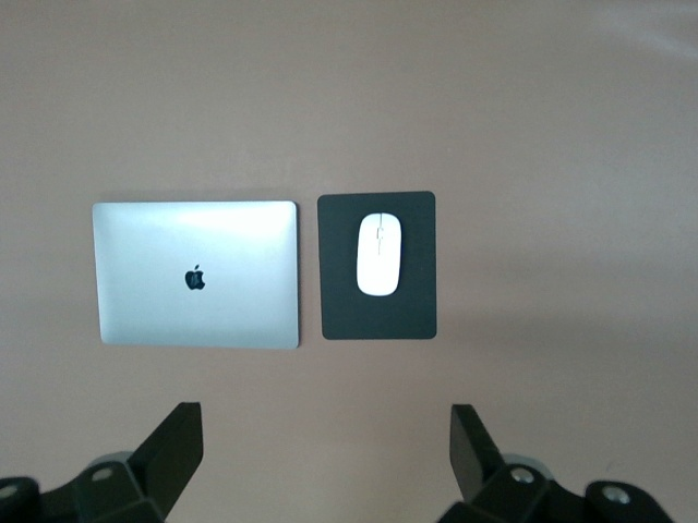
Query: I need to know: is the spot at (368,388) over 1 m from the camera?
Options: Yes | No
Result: No
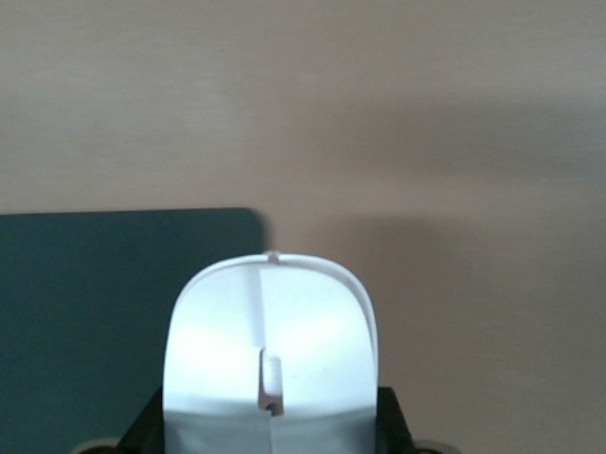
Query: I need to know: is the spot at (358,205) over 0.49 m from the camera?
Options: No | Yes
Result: No
